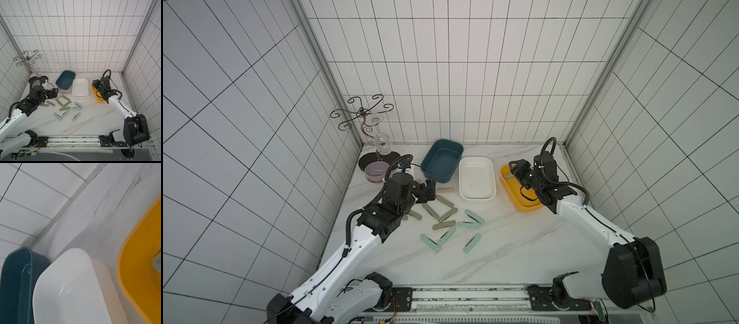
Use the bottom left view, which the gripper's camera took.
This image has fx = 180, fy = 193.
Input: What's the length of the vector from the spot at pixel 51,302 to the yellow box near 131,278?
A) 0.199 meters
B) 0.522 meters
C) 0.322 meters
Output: A
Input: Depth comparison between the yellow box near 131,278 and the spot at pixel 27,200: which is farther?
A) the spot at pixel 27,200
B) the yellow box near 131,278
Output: A
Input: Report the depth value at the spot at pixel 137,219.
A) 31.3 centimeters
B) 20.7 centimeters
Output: A
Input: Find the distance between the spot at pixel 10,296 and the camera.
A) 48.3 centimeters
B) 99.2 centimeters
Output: A
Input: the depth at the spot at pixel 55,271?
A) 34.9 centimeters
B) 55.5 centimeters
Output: A
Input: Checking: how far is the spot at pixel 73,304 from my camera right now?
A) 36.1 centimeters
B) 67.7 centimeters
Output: A
